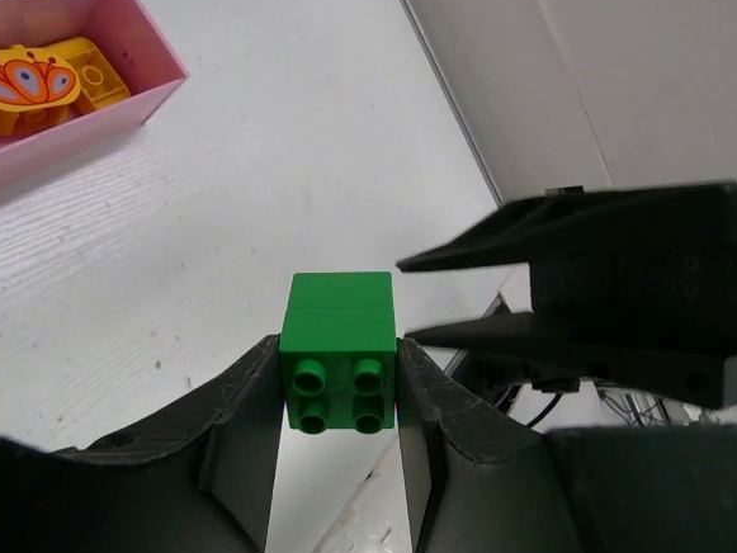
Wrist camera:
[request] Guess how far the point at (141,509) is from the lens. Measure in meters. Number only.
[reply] 0.052
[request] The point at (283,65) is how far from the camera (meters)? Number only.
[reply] 0.515
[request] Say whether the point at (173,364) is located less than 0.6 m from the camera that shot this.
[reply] Yes.
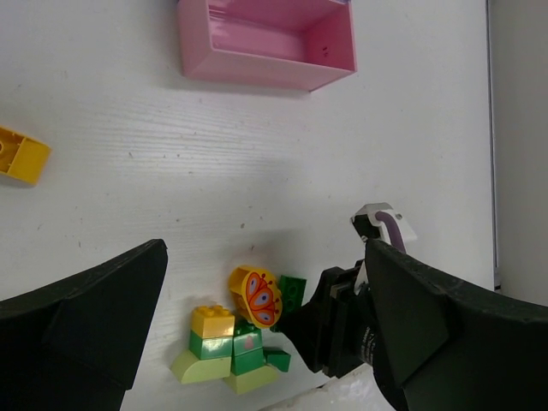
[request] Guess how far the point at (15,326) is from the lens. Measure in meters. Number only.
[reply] 0.066
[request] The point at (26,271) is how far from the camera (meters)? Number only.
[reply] 0.258
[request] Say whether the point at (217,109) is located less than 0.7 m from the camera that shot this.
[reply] Yes.
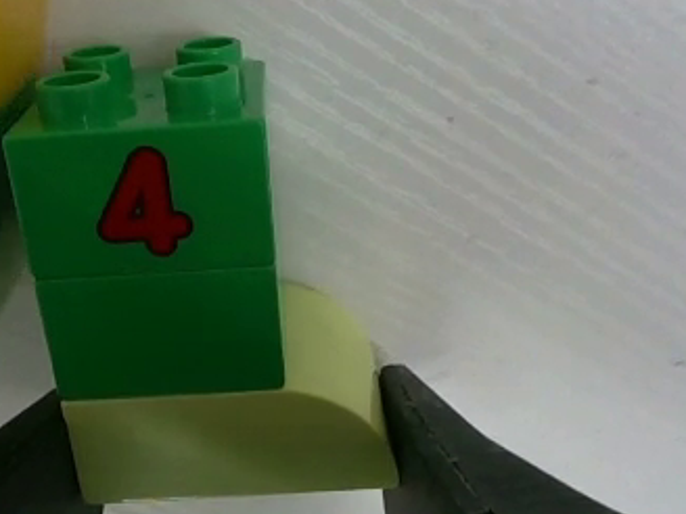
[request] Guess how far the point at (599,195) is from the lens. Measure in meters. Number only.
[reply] 0.144
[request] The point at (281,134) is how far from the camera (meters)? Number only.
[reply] 0.133
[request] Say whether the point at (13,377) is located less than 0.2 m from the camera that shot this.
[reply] Yes.
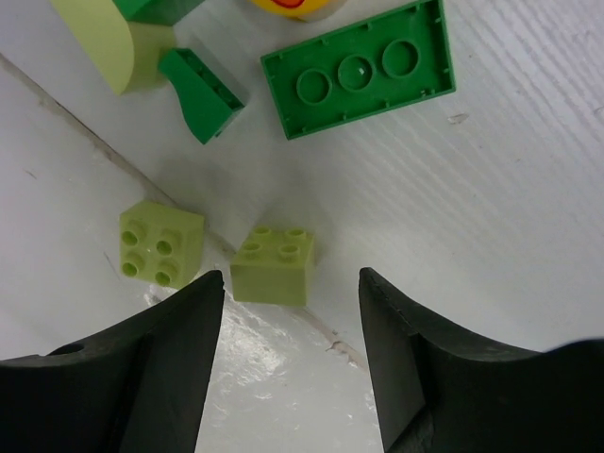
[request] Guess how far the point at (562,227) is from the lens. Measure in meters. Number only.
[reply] 0.157
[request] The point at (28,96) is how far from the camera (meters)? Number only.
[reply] 0.167
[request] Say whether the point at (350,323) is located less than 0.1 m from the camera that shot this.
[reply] No.
